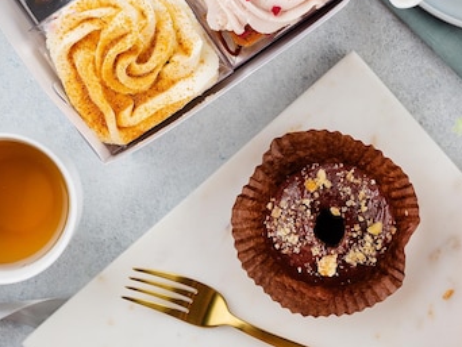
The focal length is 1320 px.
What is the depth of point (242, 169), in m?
0.691
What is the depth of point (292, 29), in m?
0.665
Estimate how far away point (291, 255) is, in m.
0.666
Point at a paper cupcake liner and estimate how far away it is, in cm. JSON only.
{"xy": [266, 254], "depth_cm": 67.3}
